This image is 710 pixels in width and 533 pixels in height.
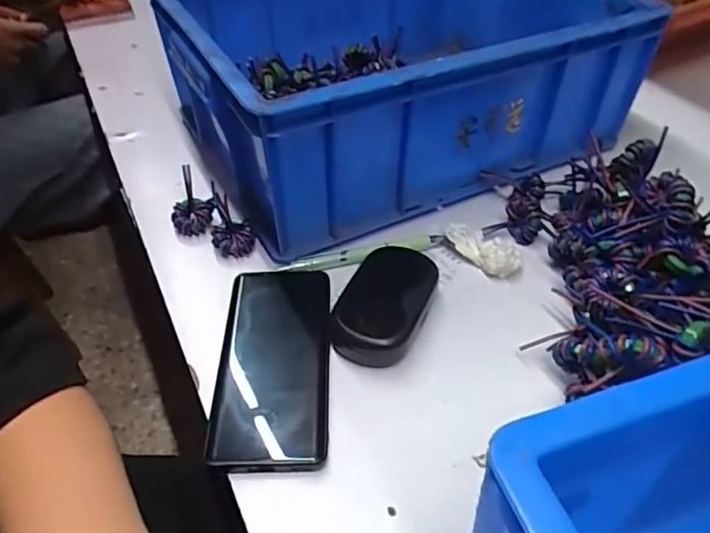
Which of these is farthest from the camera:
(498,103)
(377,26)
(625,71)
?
(377,26)

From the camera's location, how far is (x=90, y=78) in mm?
687

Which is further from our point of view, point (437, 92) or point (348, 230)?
point (348, 230)

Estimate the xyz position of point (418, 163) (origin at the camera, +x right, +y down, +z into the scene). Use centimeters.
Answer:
(5.4, -8.8, 48.5)

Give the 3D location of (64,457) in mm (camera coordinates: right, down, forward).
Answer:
(-141, 92, 277)

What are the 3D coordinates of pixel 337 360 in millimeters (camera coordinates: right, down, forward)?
(-13, 67, 406)

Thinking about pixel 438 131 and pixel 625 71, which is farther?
pixel 625 71

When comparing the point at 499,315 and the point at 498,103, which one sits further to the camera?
the point at 498,103

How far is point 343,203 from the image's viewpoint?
1.558 feet

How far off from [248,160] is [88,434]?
0.227m

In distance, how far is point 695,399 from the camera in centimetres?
22.1

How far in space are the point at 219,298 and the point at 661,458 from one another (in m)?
0.375

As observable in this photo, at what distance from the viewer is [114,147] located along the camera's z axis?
24.01 inches

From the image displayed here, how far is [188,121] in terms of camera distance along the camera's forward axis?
0.594 m

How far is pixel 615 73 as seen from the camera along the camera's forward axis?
534mm

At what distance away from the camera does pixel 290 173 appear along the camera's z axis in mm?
427

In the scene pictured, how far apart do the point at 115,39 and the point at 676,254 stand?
2.410 ft

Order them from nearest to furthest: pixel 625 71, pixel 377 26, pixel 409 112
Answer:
pixel 409 112 < pixel 625 71 < pixel 377 26

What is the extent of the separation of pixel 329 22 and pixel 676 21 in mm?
486

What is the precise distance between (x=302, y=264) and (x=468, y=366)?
154 millimetres

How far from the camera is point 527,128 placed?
1.746 feet

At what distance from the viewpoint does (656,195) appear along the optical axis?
444mm

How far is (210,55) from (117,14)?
489 mm
